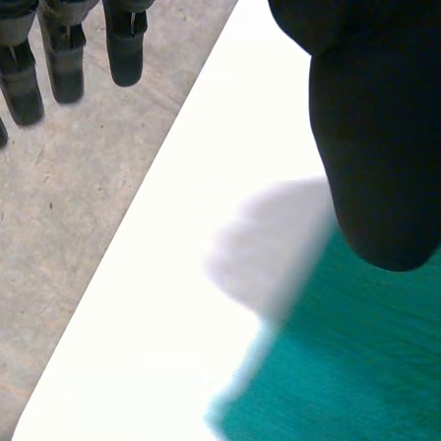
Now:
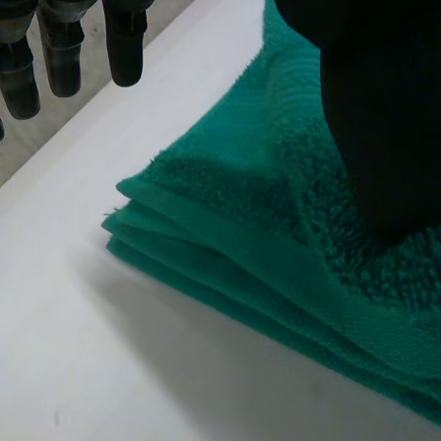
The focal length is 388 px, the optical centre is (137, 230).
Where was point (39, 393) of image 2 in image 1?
out of view
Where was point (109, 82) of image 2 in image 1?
[238, 0]
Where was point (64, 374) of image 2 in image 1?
out of view
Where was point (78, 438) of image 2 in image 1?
out of view
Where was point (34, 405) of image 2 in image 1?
out of view
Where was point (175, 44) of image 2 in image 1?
out of view
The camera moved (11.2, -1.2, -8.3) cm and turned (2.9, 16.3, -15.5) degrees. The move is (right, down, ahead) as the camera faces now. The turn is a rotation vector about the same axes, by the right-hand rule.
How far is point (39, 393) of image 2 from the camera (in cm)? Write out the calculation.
In image 1: out of view, so can't triangulate
Estimated depth ≈ 19.0 cm
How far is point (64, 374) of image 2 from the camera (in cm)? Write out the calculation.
In image 1: out of view, so can't triangulate
Estimated depth ≈ 18.9 cm
